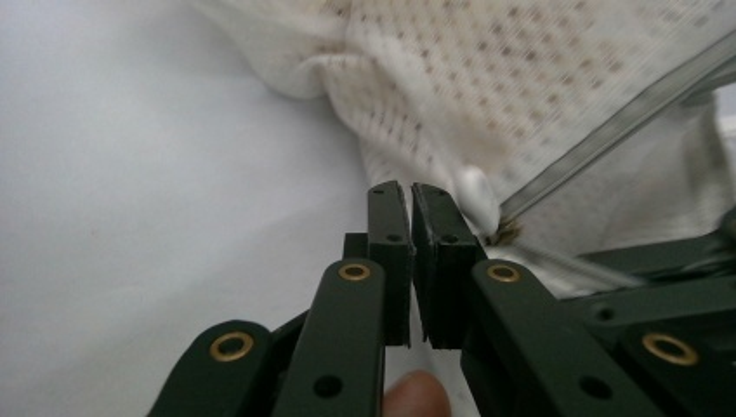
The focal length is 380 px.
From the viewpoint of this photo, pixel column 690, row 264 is 3.0 in away.
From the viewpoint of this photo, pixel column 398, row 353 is 4.7 in away.
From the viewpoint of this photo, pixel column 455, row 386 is 4.3 in away.
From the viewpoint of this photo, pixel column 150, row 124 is 5.8 in away.
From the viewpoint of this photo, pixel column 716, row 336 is 2.7 in away.
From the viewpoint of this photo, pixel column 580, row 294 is 2.9 in away.
